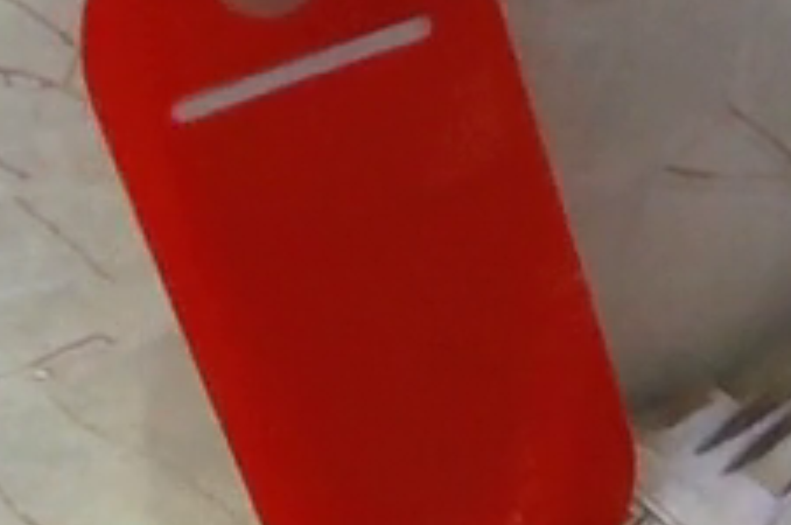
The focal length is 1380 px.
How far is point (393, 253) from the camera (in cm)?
7.4
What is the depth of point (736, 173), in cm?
8.3
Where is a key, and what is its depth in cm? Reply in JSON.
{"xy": [736, 456], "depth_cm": 9.1}
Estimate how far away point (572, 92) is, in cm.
8.0
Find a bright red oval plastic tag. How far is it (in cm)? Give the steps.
Position in the image: (330, 166)
Edge pixels: (175, 304), (551, 179)
Apparent span = sqrt((551 - 175)^2 + (304 - 179)^2) = 396 px
Actual span: about 2.2 cm
Distance from the camera = focal length * actual span / apparent span = 1380 * 2.2 / 396 = 7.7 cm
